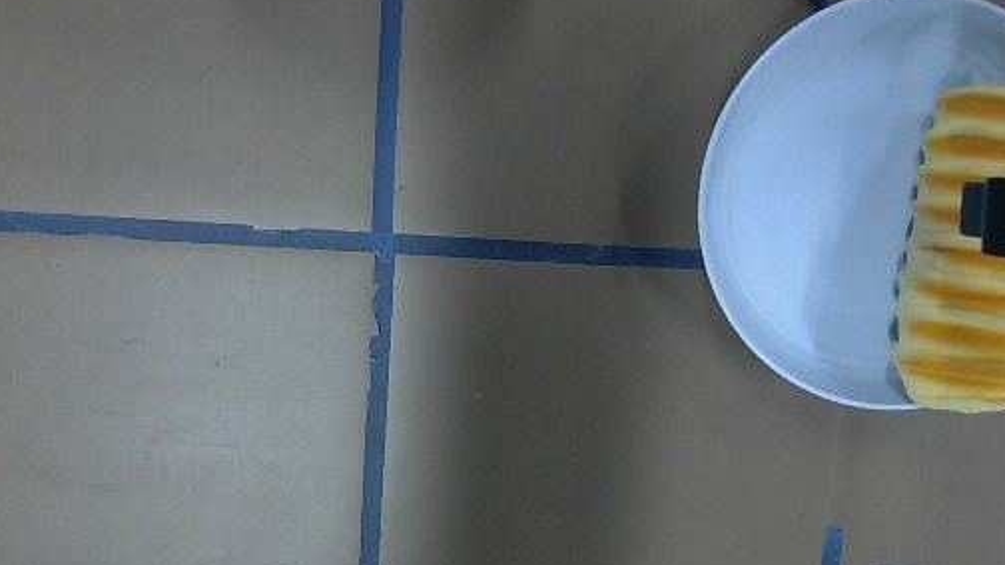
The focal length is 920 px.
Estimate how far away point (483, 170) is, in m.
0.450
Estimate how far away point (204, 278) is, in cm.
44.9
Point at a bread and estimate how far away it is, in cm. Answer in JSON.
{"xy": [970, 306], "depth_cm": 41.6}
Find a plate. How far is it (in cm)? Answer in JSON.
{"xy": [806, 192], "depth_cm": 45.6}
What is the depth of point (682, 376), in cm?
46.9
